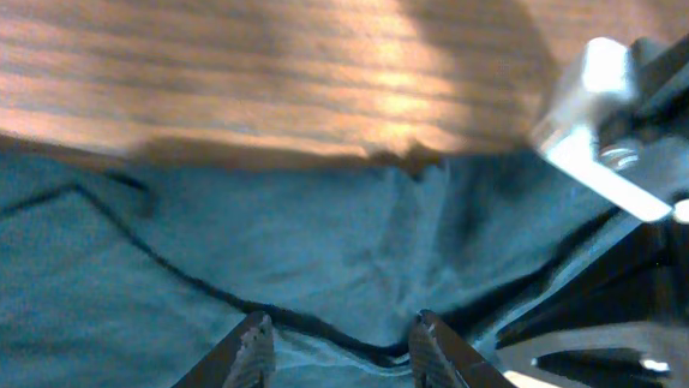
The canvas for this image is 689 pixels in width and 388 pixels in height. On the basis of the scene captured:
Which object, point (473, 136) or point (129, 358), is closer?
point (129, 358)

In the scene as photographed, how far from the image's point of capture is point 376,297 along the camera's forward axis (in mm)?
196

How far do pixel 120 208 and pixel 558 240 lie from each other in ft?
0.76

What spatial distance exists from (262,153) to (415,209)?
0.08 metres

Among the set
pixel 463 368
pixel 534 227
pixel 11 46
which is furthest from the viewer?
pixel 534 227

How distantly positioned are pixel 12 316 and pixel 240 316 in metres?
0.08

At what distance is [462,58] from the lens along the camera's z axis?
207 millimetres

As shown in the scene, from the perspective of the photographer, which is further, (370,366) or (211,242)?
(370,366)

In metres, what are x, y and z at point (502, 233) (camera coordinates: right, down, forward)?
(0.088, 0.022, 0.217)

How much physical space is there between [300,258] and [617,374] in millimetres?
129

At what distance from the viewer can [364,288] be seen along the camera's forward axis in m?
0.19

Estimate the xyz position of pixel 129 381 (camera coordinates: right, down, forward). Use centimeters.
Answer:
(-8.9, 7.8, 16.0)

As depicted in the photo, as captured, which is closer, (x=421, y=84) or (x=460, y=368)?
(x=460, y=368)

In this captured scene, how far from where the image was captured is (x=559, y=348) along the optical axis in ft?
0.46

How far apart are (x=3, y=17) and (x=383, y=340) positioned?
20.8 centimetres

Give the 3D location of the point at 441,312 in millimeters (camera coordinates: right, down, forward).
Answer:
(53, 65, 212)

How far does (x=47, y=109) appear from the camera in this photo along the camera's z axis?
0.14 m

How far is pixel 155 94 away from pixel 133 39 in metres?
0.02

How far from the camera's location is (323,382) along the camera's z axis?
19.2 centimetres

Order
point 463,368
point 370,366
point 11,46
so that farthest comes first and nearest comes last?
1. point 370,366
2. point 11,46
3. point 463,368

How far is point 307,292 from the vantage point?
0.602 ft

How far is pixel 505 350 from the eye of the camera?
0.518ft

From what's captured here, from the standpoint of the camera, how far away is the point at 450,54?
0.670 feet
